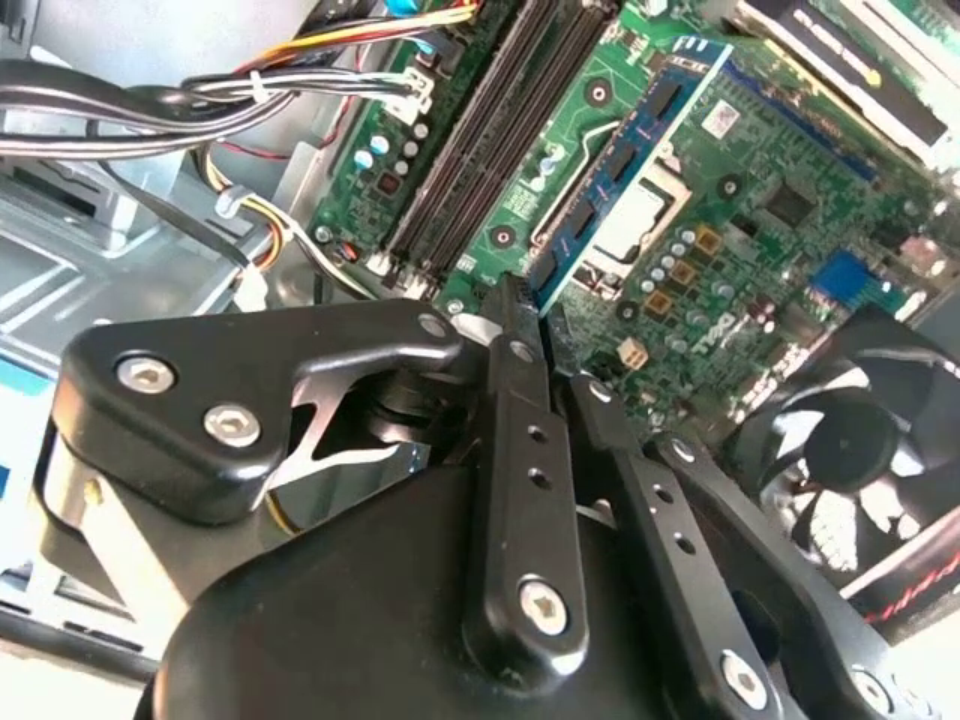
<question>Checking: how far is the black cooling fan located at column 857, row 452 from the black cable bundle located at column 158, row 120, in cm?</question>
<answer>26.7 centimetres</answer>
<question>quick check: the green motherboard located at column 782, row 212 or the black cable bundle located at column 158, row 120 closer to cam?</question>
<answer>the black cable bundle</answer>
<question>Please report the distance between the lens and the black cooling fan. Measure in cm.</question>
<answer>21.5 centimetres</answer>
